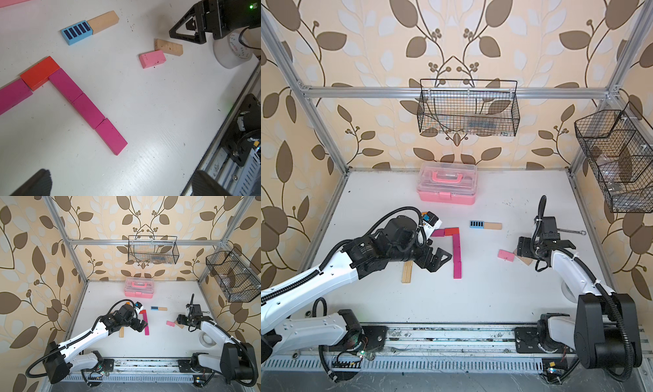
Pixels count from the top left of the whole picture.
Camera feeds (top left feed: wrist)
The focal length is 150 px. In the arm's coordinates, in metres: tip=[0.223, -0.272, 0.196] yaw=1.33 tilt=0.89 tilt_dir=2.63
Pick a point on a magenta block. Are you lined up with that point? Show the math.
Magenta block: pixel (8, 97)
Going straight down, the gripper lands at: (90, 163)
Error right in the image ≈ -0.137 m
Error up in the image ≈ 0.093 m
Image right, in the arm's axes = (cos(yaw), sin(yaw)) = (cos(1.33), sin(1.33)) = (0.238, 0.971)
Image up, in the arm's axes = (-sin(yaw), cos(yaw)) = (-0.971, 0.238)
Move = error right × image right + error up × image up = -0.137 × (0.238, 0.971) + 0.093 × (-0.971, 0.238) = (-0.123, -0.111) m
New position = tip + move = (0.223, -0.272) + (-0.123, -0.111) = (0.100, -0.383) m
Length of the move = √((-0.123)² + (-0.111)²) = 0.166 m
Lined up (within 0.02 m)? 0.166 ≥ 0.02, so no
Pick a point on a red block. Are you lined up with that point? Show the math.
Red block: pixel (40, 73)
Going straight down, the gripper lands at: (90, 163)
Error right in the image ≈ -0.100 m
Error up in the image ≈ 0.137 m
Image right, in the arm's axes = (cos(yaw), sin(yaw)) = (cos(1.33), sin(1.33)) = (0.238, 0.971)
Image up, in the arm's axes = (-sin(yaw), cos(yaw)) = (-0.971, 0.238)
Move = error right × image right + error up × image up = -0.100 × (0.238, 0.971) + 0.137 × (-0.971, 0.238) = (-0.157, -0.064) m
New position = tip + move = (0.223, -0.272) + (-0.157, -0.064) = (0.066, -0.336) m
Length of the move = √((-0.157)² + (-0.064)²) = 0.170 m
Lined up (within 0.02 m)? 0.170 ≥ 0.02, so no
